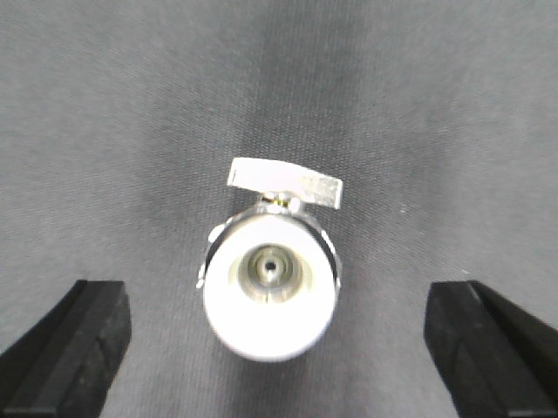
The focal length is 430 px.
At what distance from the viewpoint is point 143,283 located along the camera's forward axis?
0.241 m

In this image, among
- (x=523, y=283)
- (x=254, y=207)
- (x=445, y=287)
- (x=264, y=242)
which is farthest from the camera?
(x=523, y=283)

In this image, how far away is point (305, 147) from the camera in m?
0.243

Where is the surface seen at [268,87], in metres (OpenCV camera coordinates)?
(-0.006, -0.061, 0.244)

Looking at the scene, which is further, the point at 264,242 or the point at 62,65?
the point at 62,65

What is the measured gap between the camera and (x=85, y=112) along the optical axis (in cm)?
24.3

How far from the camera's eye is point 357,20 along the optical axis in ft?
0.805

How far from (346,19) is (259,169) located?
0.102 metres

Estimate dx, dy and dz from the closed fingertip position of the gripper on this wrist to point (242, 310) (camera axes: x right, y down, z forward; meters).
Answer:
(-0.014, 0.013, 0.042)

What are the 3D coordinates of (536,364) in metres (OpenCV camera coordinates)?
(0.051, 0.034, 0.086)

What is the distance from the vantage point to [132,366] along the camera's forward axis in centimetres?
24.0

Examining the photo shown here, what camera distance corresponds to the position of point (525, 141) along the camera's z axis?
24.4 centimetres

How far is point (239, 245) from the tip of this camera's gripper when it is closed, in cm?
3.6

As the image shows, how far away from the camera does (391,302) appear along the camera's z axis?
0.241 metres

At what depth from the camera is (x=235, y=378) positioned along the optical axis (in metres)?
0.240

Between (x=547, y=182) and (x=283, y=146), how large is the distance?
5.84 inches

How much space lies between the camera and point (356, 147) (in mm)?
243

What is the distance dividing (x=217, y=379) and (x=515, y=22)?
262 mm

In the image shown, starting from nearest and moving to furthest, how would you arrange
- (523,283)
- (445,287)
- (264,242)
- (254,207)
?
(445,287) < (264,242) < (254,207) < (523,283)

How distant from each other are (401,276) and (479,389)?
13.8 cm

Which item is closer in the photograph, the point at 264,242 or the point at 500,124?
the point at 264,242

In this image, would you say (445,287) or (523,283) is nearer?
(445,287)

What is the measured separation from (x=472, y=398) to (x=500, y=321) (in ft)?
0.072

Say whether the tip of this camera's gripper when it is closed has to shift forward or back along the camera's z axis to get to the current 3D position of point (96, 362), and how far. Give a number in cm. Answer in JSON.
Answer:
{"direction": "back", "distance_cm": 2.4}

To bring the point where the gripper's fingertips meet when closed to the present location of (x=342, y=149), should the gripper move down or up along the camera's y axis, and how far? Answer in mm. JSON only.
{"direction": "up", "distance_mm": 56}

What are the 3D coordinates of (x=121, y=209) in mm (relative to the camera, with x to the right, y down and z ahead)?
(-88, 8, 242)

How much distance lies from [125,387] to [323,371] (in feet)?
0.359
